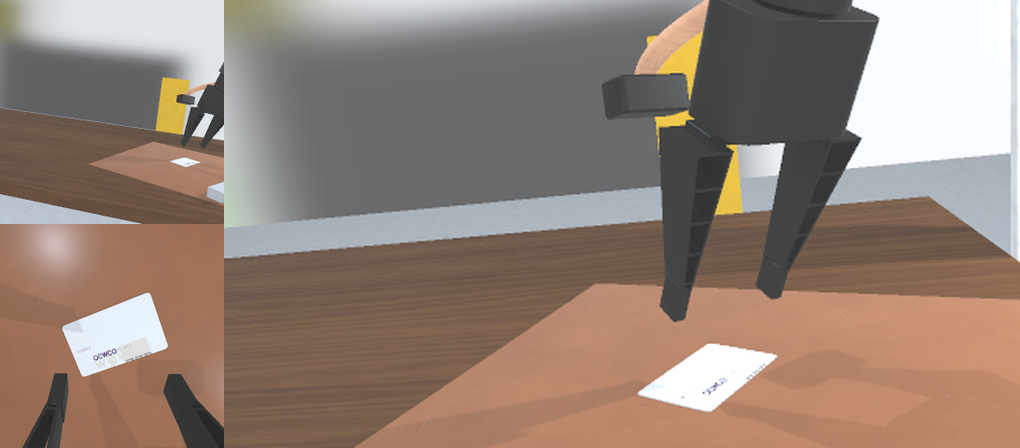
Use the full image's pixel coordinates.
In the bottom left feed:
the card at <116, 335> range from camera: 16.7 cm
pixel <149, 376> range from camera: 17.5 cm
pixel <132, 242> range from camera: 15.5 cm
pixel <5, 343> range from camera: 16.5 cm
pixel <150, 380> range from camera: 17.6 cm
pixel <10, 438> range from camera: 18.3 cm
